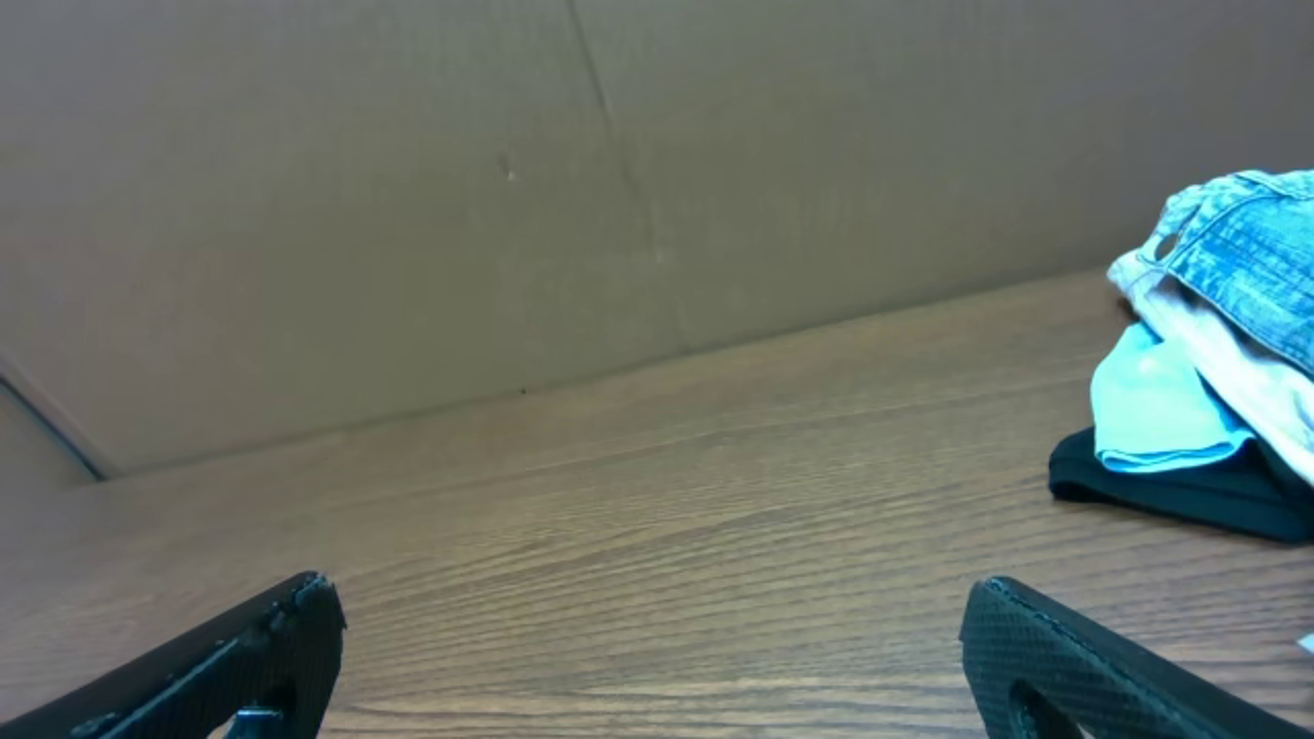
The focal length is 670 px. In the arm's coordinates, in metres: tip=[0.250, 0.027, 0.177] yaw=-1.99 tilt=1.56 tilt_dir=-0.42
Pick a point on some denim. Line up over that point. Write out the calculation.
Denim: at (1239, 218)
Going straight down, the gripper lands: below the picture
Gap right in the picture: about 0.297 m
Gap up in the picture: about 0.282 m
Picture right, in the arm's axes = (cos(yaw), sin(yaw)) = (cos(-1.99), sin(-1.99)) = (-0.407, -0.913)
Picture up, in the arm's axes = (-sin(yaw), cos(yaw)) = (0.913, -0.407)
Move = gap right * picture right + gap up * picture up = 0.297 * (-0.407, -0.913) + 0.282 * (0.913, -0.407) = (0.137, -0.386) m
Goal = tip + move = (0.250, 0.027) + (0.137, -0.386) = (0.387, -0.359) m
Length of the move = sqrt(0.137^2 + (-0.386)^2) = 0.410 m
Lined up before the move (within 0.02 m)? 0.410 >= 0.02, so no
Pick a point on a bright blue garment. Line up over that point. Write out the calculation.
Bright blue garment: at (1165, 423)
Going straight down, the gripper lands: below the picture
Gap right in the picture: about 0.211 m
Gap up in the picture: about 0.208 m
Picture right, in the arm's axes = (cos(yaw), sin(yaw)) = (cos(-1.99), sin(-1.99)) = (-0.407, -0.913)
Picture up, in the arm's axes = (-sin(yaw), cos(yaw)) = (0.913, -0.407)
Move = gap right * picture right + gap up * picture up = 0.211 * (-0.407, -0.913) + 0.208 * (0.913, -0.407) = (0.104, -0.277) m
Goal = tip + move = (0.250, 0.027) + (0.104, -0.277) = (0.354, -0.250) m
Length of the move = sqrt(0.104^2 + (-0.277)^2) = 0.296 m
Lined up before the move (within 0.02 m)? 0.296 >= 0.02, so no
